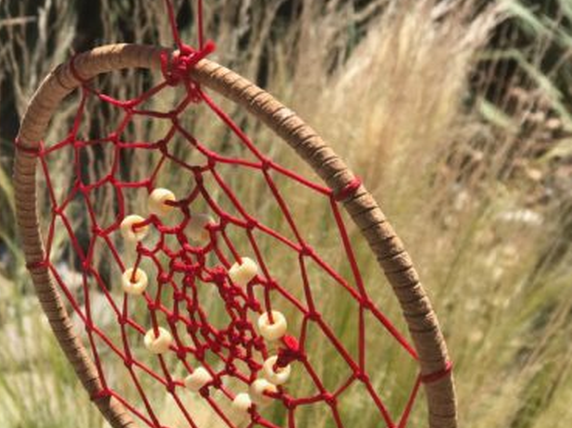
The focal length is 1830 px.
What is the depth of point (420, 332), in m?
0.482
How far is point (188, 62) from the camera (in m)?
0.500
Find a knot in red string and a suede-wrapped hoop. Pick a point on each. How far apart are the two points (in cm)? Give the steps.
Knot in red string: pixel (185, 65), depth: about 50.0 cm
Suede-wrapped hoop: pixel (363, 222), depth: about 47.7 cm
Difference in the image plane: about 6.4 cm
Depth difference = 50.0 - 47.7 = 2.3 cm
Distance = sqrt(difference in the image plane^2 + depth difference^2) = sqrt(6.4^2 + 2.3^2) = 6.8 cm
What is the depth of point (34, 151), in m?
0.572
